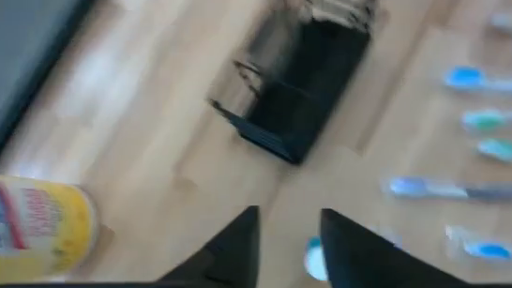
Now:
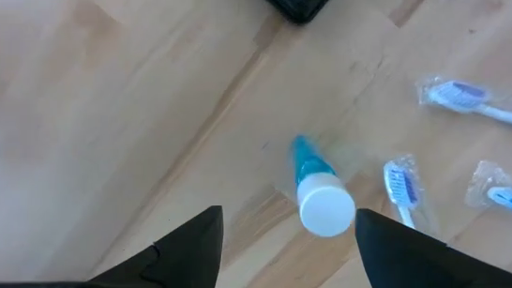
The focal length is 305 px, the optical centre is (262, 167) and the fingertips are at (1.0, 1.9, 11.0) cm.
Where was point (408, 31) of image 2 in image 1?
[367, 155]
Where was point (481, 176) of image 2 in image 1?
[453, 237]
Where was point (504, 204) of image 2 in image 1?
[478, 255]
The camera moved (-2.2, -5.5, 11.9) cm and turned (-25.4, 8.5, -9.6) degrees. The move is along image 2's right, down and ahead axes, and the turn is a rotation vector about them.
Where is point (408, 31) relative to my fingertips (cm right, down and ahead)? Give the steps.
Same point in image 1: (367, 155)
Lens distortion: small
Without the rotation = (367, 155) rotated by (25.4, -8.5, 9.6) degrees = (339, 28)
Shift in x = 339 - 408 = -69 px
Pixels from centre = 339 - 262 = 77 px
Depth = (focal length * move right - pixels from centre * move ahead) / shift = (305 * (-2.2) - 77 * 11.9) / (-69) = (-671 - 916.3) / (-69) = -1587.3 / (-69) = 23.0 cm
Right of the camera ≈ 11.1 cm
Down from the camera ≈ -10.4 cm
Offset = (right, down, depth) - fingertips = (11.1, -10.4, 23.0) - (1.0, 1.9, 11.0) = (10.1, -12.3, 12.0) cm
Between the fingers? no
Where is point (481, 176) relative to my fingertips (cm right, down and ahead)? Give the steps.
Same point in image 1: (453, 237)
Lens distortion: small
Without the rotation = (453, 237) rotated by (25.4, -8.5, 9.6) degrees = (390, 125)
Shift in x = 390 - 481 = -91 px
Pixels from centre = 390 - 262 = 128 px
Depth = (focal length * move right - pixels from centre * move ahead) / shift = (305 * (-2.2) - 128 * 11.9) / (-91) = (-671 - 1523.2) / (-91) = -2194.2 / (-91) = 24.1 cm
Right of the camera ≈ 17.6 cm
Down from the camera ≈ 0.8 cm
Offset = (right, down, depth) - fingertips = (17.6, 0.8, 24.1) - (1.0, 1.9, 11.0) = (16.6, -1.1, 13.1) cm
Between the fingers? no
